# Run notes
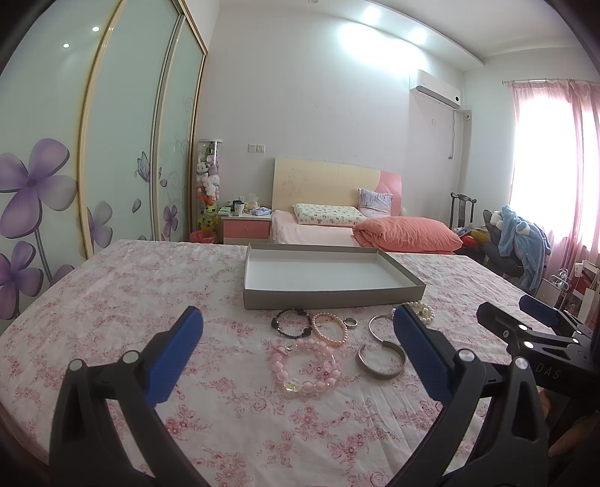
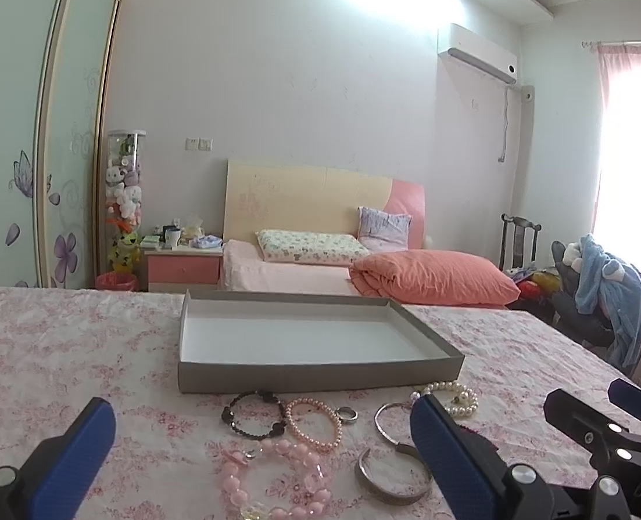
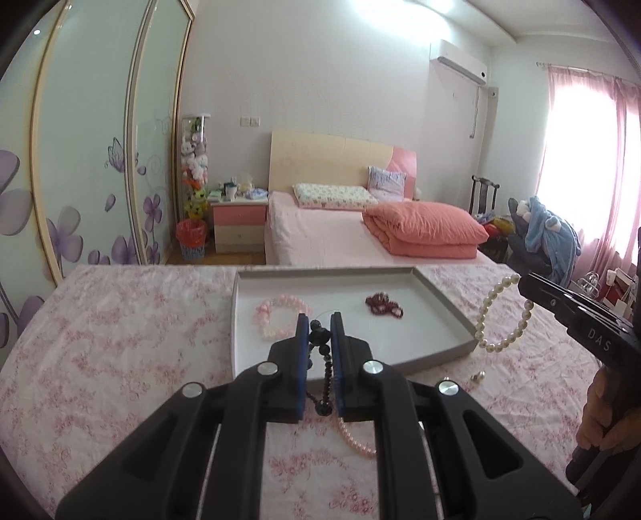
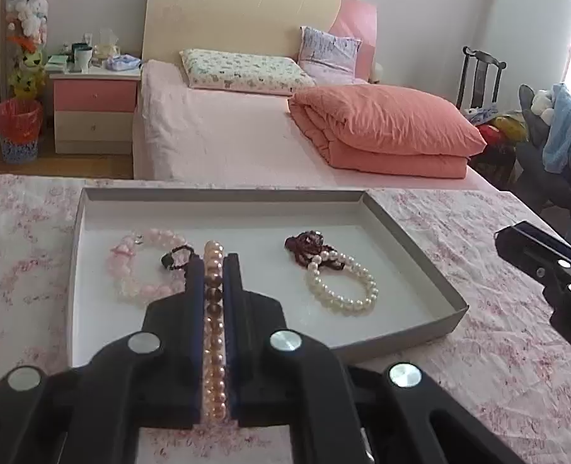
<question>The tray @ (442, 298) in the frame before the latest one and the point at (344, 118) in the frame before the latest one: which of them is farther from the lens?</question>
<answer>the point at (344, 118) in the frame before the latest one</answer>
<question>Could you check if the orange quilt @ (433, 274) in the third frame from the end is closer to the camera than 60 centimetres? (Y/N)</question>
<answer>N</answer>
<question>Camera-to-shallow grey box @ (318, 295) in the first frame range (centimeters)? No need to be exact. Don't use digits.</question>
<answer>thirty-four centimetres</answer>
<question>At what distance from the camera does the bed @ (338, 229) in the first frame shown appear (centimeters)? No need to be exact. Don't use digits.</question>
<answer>one hundred ninety-six centimetres</answer>
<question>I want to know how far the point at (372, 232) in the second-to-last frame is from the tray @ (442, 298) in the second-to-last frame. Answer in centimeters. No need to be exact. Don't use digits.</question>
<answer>one hundred twenty-two centimetres</answer>
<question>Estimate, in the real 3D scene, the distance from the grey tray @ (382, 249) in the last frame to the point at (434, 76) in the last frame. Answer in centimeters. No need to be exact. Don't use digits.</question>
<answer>two hundred ninety-four centimetres</answer>
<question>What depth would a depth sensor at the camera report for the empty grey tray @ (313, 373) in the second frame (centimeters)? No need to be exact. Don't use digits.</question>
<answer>thirty-four centimetres</answer>
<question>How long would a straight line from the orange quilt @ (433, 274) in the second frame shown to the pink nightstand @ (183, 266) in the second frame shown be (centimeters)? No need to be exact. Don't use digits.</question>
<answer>one hundred forty centimetres</answer>
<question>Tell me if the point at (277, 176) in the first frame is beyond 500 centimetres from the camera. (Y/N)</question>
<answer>N</answer>
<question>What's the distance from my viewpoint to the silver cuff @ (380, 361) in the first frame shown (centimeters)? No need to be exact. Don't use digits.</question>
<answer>twenty-five centimetres</answer>
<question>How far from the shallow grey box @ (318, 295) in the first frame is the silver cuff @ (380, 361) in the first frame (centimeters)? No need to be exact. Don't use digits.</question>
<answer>fourteen centimetres</answer>
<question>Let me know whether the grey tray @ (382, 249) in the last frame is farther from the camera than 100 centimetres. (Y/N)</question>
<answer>N</answer>
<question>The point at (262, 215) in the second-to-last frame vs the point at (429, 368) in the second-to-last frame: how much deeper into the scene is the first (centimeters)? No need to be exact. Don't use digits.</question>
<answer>one hundred sixty-six centimetres</answer>
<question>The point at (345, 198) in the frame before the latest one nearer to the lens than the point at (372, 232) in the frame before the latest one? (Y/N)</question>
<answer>N</answer>
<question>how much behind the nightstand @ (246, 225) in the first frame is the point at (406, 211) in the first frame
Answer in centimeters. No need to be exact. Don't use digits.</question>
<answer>sixty-three centimetres</answer>
